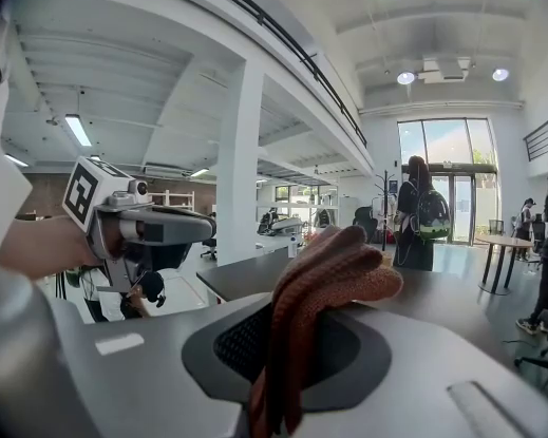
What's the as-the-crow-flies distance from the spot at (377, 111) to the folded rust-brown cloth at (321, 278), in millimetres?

6874 millimetres.

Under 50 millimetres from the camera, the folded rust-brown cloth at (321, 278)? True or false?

False.

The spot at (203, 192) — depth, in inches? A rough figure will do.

223 inches.

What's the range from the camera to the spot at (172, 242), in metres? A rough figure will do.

0.15 metres.

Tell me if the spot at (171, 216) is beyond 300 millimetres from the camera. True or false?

False.

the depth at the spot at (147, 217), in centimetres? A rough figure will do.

14 centimetres.

